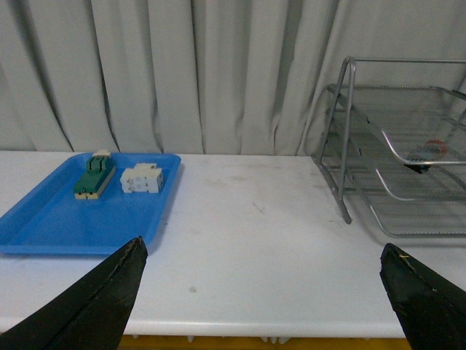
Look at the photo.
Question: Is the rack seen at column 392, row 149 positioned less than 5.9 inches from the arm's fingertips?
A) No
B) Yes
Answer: A

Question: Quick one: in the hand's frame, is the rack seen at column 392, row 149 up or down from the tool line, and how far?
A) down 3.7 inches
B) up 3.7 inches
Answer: A

